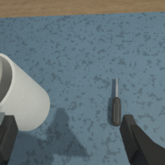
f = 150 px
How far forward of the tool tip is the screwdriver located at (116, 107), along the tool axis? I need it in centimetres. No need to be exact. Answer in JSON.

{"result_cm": 7}

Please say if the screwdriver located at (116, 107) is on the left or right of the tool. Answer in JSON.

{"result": "right"}

